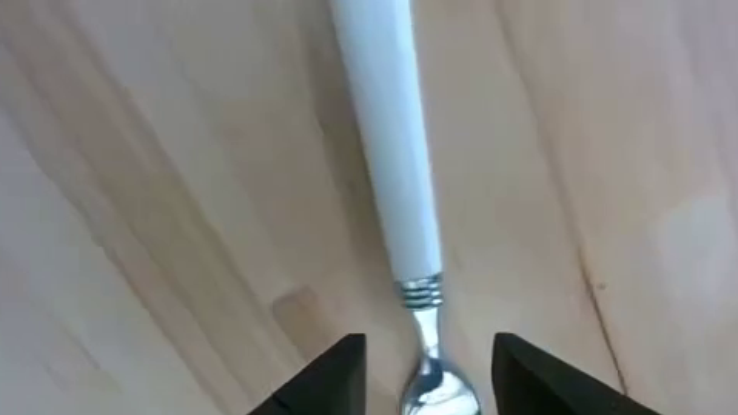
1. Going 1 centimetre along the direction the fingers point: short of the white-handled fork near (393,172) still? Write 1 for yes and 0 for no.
1
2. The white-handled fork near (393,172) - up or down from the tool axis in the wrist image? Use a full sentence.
Shift up, then it points at the white-handled fork near (393,172).
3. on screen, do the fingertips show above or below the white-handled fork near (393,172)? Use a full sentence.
The fingertips appear below the white-handled fork near (393,172) in the shot.
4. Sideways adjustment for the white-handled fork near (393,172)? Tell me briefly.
I'd say 1 centimetre to the left.
